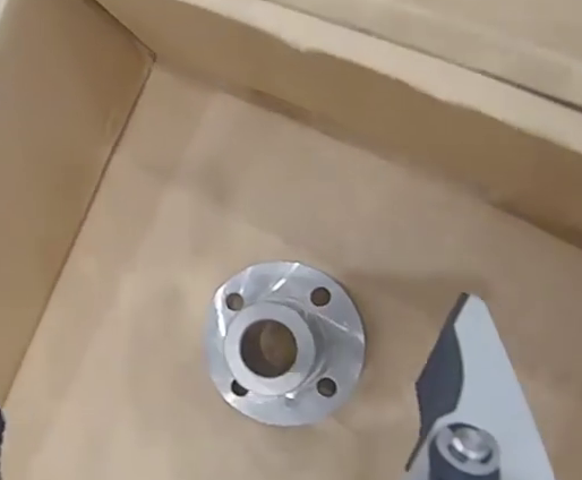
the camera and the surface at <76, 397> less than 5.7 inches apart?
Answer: no
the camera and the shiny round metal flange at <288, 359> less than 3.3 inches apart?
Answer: no
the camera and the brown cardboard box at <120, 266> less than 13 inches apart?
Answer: yes
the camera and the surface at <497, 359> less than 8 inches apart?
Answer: yes
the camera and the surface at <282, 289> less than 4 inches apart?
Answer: no
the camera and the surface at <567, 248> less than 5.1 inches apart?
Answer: no
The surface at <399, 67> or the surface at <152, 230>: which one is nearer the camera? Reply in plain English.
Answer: For the surface at <399, 67> versus the surface at <152, 230>, closer to the camera is the surface at <399, 67>.
